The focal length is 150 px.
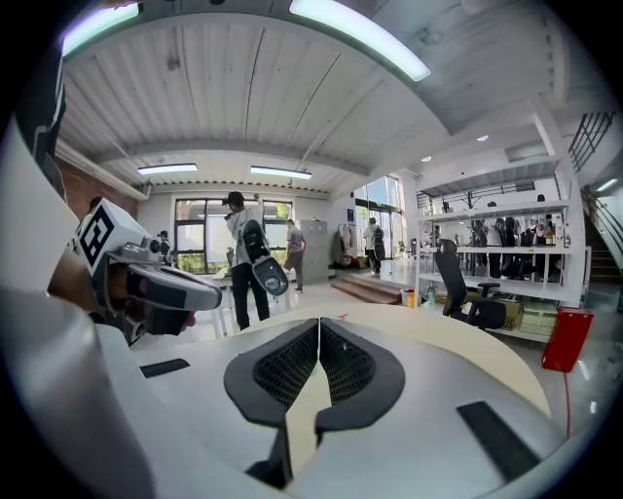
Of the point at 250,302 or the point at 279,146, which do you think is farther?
the point at 250,302

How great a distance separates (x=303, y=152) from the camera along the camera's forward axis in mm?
2416

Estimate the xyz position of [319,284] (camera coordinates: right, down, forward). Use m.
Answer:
(0.058, 1.032, 4.207)

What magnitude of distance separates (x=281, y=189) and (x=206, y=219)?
7.698 ft

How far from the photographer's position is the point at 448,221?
6.099ft

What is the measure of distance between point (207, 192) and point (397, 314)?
15.840 feet

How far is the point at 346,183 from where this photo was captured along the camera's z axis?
3.899 m

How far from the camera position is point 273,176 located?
344.8cm

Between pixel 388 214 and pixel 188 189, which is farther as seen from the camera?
pixel 388 214

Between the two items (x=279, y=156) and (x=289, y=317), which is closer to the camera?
(x=289, y=317)

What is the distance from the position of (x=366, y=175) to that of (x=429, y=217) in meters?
1.981

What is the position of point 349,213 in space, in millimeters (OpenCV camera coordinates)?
(1180, -1278, 5241)

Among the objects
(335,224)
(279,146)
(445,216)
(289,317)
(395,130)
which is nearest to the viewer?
(289,317)

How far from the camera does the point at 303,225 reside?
400.8cm

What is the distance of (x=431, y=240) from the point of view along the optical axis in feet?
5.927

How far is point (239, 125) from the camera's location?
1.596m

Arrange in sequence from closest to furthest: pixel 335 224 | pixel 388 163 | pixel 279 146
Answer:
pixel 279 146
pixel 388 163
pixel 335 224

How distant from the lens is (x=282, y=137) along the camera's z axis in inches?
79.86

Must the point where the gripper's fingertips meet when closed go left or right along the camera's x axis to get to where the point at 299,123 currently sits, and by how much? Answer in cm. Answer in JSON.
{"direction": "left", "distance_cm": 26.1}

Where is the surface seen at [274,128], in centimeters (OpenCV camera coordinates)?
(-64.0, -180.1, 178.3)

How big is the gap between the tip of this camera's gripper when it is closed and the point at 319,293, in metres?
3.436

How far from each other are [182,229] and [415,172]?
10.188 m

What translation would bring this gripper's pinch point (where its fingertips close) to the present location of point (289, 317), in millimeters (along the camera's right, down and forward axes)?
(-132, 284, 571)

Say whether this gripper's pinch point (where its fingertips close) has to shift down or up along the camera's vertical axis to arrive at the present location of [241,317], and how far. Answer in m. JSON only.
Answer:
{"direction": "down", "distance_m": 0.723}

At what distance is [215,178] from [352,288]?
4.384 m

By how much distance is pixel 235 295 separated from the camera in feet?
4.801

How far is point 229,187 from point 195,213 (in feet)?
4.151
